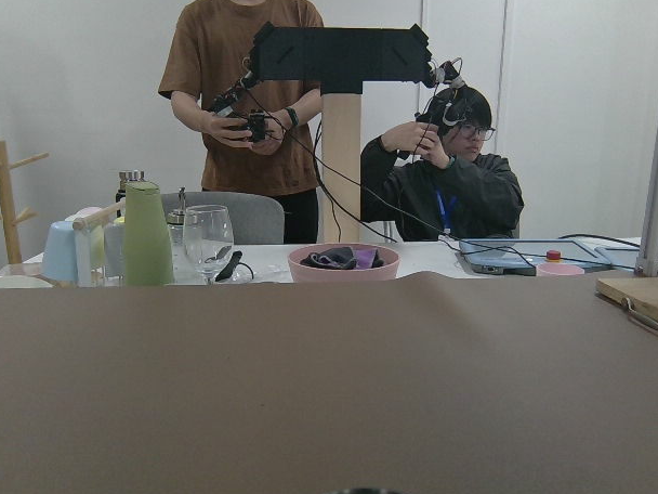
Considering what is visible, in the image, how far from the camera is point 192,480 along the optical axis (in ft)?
1.02

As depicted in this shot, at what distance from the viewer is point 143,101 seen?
7.895ft

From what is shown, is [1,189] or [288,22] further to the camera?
[288,22]

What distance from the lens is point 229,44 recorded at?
1542 millimetres

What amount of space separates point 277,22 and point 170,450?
146.0 centimetres

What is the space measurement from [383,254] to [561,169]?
2139mm

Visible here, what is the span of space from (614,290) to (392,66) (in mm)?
807

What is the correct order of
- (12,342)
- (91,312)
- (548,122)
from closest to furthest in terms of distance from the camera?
(12,342)
(91,312)
(548,122)

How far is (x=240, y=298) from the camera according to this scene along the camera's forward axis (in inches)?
25.24

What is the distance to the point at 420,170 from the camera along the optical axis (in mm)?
1530

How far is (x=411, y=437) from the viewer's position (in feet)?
1.16

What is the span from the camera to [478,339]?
1.686 ft

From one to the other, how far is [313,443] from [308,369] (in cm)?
10.8

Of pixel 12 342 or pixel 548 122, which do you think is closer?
pixel 12 342

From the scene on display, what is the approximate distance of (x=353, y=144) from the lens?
1257 mm

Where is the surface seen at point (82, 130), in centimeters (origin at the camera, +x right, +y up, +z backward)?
(-117.5, 55.6, -241.4)

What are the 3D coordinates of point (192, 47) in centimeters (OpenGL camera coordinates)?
(-42.1, 61.4, -155.3)

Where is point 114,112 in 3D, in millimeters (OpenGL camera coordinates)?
(-1021, 641, -2405)

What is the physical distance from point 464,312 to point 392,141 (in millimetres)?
836

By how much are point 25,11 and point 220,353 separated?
8.090 ft

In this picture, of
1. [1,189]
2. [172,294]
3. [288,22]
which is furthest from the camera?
[288,22]

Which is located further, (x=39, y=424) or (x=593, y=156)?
(x=593, y=156)

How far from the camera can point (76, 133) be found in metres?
2.42
